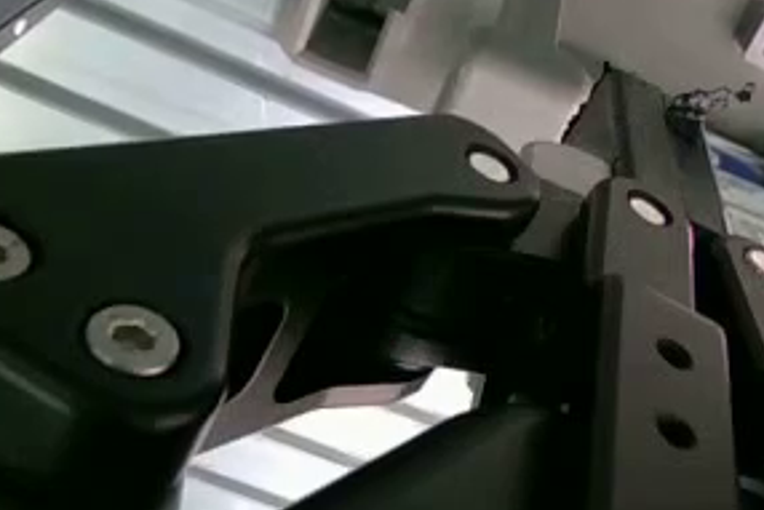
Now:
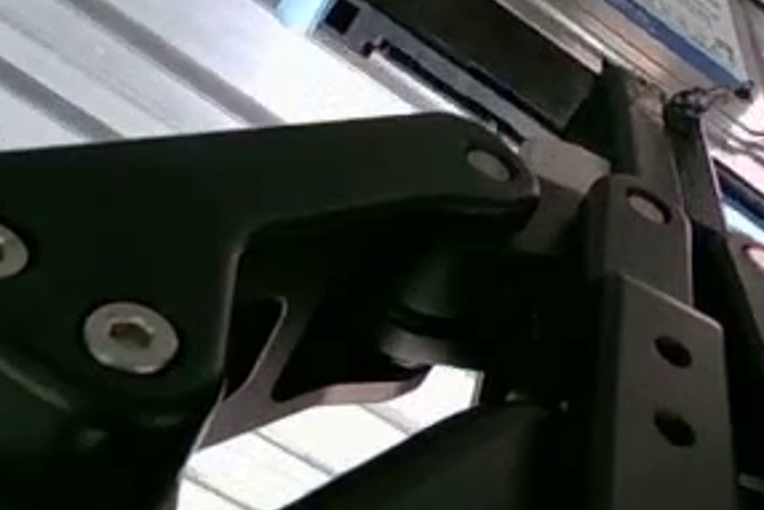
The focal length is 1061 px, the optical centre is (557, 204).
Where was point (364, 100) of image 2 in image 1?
hidden
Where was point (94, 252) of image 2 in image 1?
on the gripper
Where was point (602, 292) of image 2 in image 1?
on the gripper
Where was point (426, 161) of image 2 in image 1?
on the gripper
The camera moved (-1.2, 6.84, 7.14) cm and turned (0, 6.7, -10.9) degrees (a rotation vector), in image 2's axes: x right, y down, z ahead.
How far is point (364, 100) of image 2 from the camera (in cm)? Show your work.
Match in image 1: hidden, so can't triangulate
Estimated depth ≈ 34.5 cm
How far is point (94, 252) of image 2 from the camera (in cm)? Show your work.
Match in image 1: it moves with the camera, so can't triangulate
Estimated depth ≈ 7.8 cm
